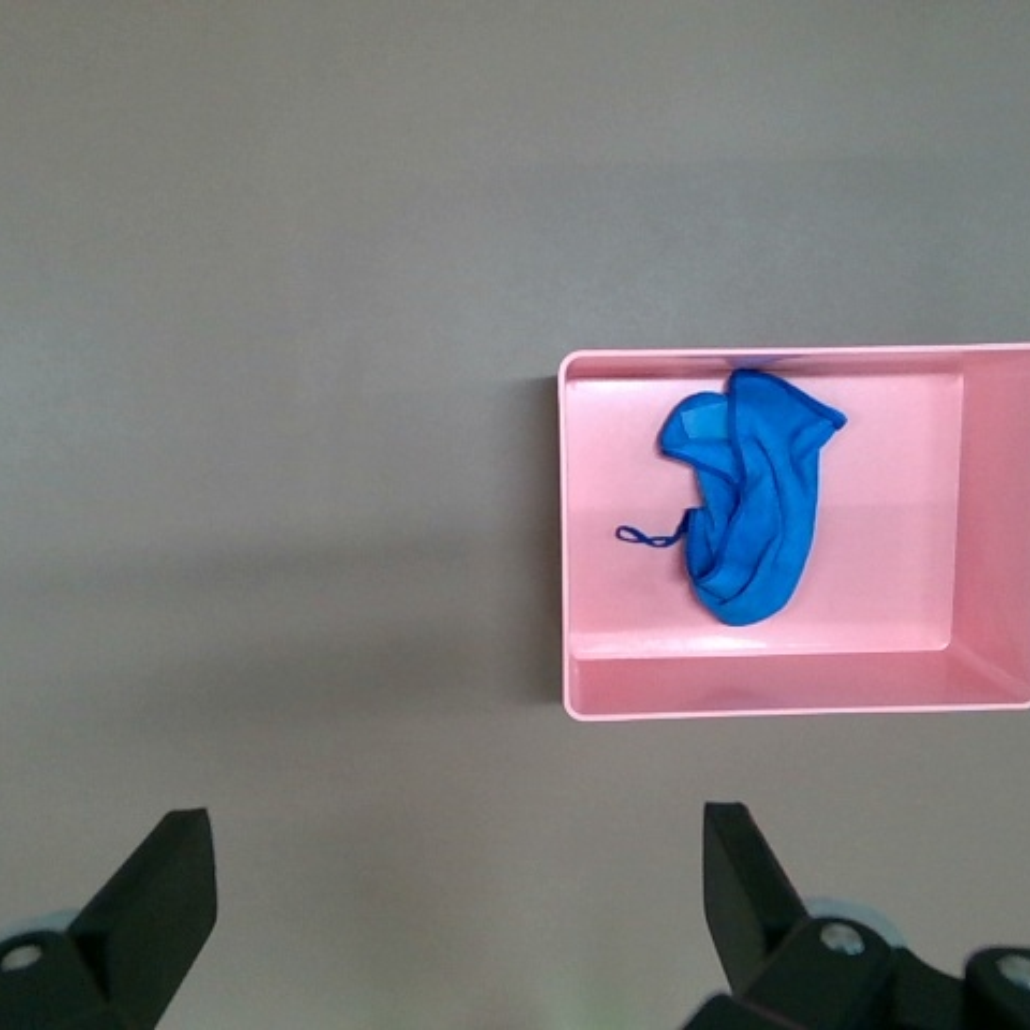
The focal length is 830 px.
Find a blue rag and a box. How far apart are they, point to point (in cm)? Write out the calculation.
Blue rag: at (754, 438), depth ≈ 60.9 cm
Box: at (917, 612), depth ≈ 64.7 cm
Difference in the image plane ≈ 19.2 cm
Depth difference = 64.7 − 60.9 = 3.8 cm
Distance = √(difference in the image plane² + depth difference²) = √(19.2² + 3.8²) = 19.6 cm
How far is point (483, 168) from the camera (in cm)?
59.9
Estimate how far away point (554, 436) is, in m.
0.625
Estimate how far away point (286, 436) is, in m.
0.625
